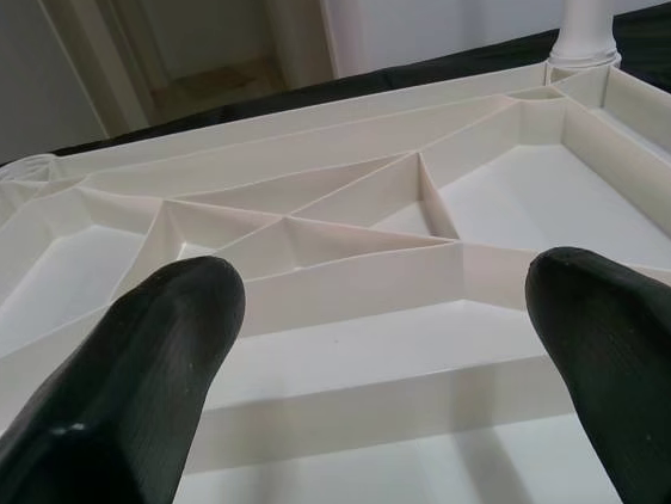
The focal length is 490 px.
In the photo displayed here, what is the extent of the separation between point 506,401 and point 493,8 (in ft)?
1.82

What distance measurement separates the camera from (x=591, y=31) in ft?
1.12

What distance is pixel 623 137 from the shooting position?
10.62 inches

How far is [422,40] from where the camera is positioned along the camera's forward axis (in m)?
0.59

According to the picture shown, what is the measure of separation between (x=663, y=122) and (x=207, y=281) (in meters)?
0.31

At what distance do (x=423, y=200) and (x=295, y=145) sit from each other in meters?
0.10

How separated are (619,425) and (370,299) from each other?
0.15m

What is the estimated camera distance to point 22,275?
30.7 cm

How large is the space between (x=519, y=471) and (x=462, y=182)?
193 millimetres

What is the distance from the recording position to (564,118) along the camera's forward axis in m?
0.32

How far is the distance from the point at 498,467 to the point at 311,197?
0.19 m

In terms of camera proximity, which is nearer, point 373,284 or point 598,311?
point 598,311

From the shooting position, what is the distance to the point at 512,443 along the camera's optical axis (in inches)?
5.95

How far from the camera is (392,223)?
26.7cm

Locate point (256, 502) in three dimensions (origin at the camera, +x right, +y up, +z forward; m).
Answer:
(-0.025, -0.078, 0.153)

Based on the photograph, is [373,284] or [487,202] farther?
[487,202]

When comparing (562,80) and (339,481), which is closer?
(339,481)

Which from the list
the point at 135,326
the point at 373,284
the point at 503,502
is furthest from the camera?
the point at 373,284

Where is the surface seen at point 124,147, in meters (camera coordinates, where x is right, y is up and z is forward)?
(-0.162, 0.081, 0.373)

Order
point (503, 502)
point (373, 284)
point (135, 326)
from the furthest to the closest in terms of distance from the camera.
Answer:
point (373, 284) > point (503, 502) > point (135, 326)

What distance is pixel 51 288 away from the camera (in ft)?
0.94

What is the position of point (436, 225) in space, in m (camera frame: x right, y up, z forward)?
(0.055, 0.015, 0.260)

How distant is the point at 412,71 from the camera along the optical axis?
1.664 feet
